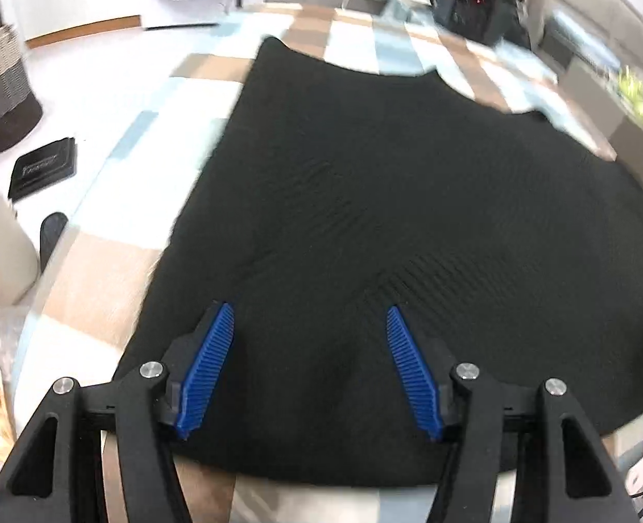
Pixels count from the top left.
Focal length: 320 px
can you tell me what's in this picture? a robot gripper's two blue-padded fingers are over a black piece of fabric spread out on a table with a checked cloth.
In terms of depth, which comes first from the camera: pixel x=67, y=199 or pixel x=552, y=42? Pixel x=67, y=199
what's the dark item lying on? a table with a checked tablecloth
what is distance of pixel x=72, y=243 to the camera About 0.192 m
Is pixel x=236, y=342 less than 0.08 m away from where the picture was taken? Write 1 for yes and 0 for no. 0
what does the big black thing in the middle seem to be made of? it looks like it's made of soft knitted fabric.
Judging by depth only, is the checked tablecloth seen at x=360, y=34 nearer to the viewer than pixel x=497, y=335? Write 1 for yes and 0 for no. 0
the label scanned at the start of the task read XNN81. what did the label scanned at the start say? the label said XNN81.
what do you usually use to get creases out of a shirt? an iron
